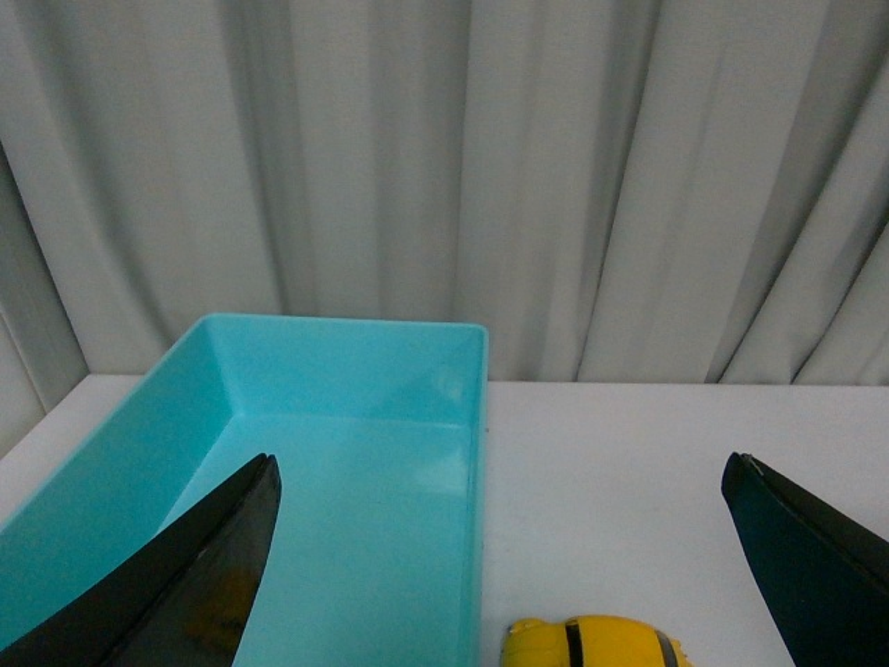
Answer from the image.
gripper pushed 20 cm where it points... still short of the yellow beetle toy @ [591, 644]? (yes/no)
No
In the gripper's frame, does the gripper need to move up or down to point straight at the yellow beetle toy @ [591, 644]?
Down
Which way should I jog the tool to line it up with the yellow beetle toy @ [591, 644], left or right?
Right
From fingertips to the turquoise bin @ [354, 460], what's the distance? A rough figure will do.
Around 15 in
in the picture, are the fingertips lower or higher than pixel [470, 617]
Higher
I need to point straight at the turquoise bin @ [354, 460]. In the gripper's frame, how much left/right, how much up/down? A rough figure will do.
3 in left and 10 in down
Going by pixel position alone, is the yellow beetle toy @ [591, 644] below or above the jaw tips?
Below
